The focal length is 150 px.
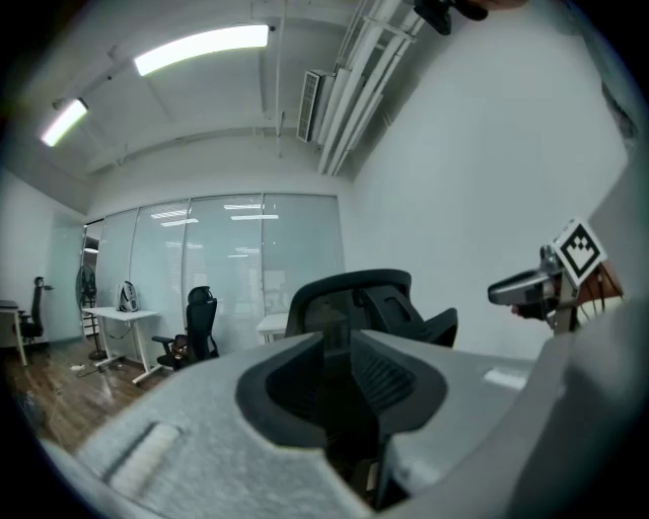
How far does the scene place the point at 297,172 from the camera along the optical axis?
2032mm

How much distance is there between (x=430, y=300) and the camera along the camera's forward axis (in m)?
1.011

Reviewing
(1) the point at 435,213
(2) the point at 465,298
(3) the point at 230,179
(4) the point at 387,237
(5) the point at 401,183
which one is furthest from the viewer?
(3) the point at 230,179

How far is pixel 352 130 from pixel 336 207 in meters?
1.011

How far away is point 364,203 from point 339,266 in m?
0.903

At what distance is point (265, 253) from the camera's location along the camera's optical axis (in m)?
1.783

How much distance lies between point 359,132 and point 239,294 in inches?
91.40

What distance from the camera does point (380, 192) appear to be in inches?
61.78

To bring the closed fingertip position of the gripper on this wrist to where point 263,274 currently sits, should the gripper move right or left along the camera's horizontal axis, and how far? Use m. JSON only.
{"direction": "left", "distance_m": 0.813}

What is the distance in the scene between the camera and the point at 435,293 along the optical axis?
0.968m

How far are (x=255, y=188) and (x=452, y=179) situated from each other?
2.149 metres

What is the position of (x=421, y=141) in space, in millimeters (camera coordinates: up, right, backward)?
(931, 721, -932)

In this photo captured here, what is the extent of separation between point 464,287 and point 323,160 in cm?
206.0

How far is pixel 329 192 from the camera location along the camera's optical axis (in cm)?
210.4

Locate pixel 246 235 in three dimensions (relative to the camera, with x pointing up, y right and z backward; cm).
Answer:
(28.4, -103.4, -175.2)

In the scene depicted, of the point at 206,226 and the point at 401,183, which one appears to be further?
the point at 206,226

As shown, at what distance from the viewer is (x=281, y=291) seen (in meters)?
1.773

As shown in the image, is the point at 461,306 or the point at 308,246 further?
the point at 308,246

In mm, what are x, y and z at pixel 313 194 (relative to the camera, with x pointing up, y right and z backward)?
(903, -230, -2040)

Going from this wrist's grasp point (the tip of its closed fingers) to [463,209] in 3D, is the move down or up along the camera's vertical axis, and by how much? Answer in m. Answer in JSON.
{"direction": "up", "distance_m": 0.350}

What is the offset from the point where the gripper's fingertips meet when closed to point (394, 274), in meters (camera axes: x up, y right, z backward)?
(0.022, 0.121, -0.183)

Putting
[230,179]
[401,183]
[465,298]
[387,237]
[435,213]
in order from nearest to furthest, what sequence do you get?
[465,298], [435,213], [401,183], [387,237], [230,179]

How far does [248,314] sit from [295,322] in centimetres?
170.2

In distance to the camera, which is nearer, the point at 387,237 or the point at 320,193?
the point at 387,237

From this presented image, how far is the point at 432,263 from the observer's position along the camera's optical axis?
0.997m

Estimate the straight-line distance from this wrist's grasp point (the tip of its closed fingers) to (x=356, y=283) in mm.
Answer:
166

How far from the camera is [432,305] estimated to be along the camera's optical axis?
99.1 centimetres
